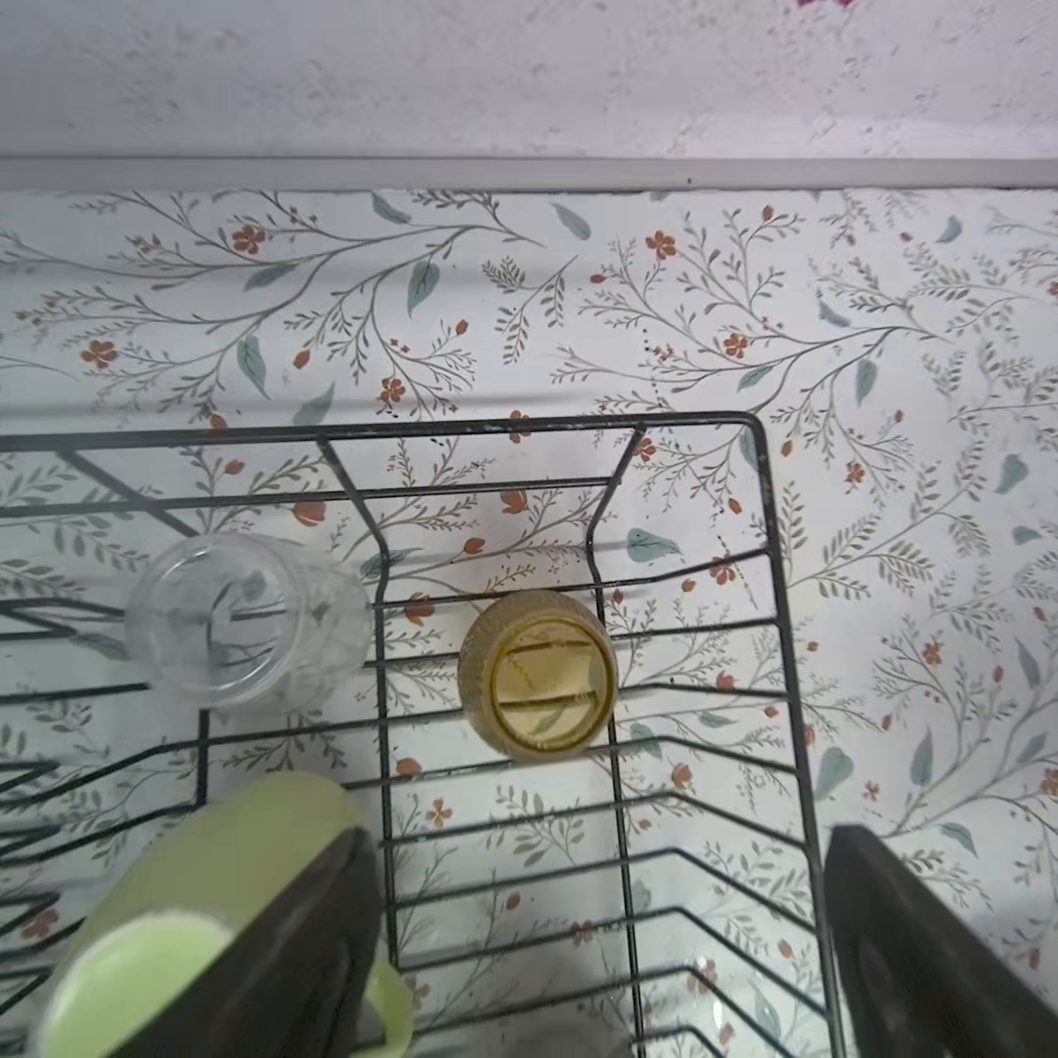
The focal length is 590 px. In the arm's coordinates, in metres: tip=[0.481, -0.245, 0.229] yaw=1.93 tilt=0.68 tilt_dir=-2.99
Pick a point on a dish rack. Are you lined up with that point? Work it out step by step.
Dish rack: pixel (704, 923)
Where the gripper would land if lowered vertically: (546, 743)
Gap right in the image: about 0.092 m
Gap up in the image: about -0.102 m
Image right, in the arm's axes = (cos(yaw), sin(yaw)) = (cos(1.93), sin(1.93)) = (-0.352, 0.936)
Image up, in the arm's axes = (-sin(yaw), cos(yaw)) = (-0.936, -0.352)
Move = gap right * image right + gap up * image up = 0.092 * (-0.352, 0.936) + (-0.102) * (-0.936, -0.352) = (0.063, 0.122) m
New position = tip + move = (0.481, -0.245) + (0.063, 0.122) = (0.544, -0.123) m
Distance to move = sqrt(0.063^2 + 0.122^2) = 0.137 m
Lined up (within 0.02 m)? 0.137 >= 0.02, so no
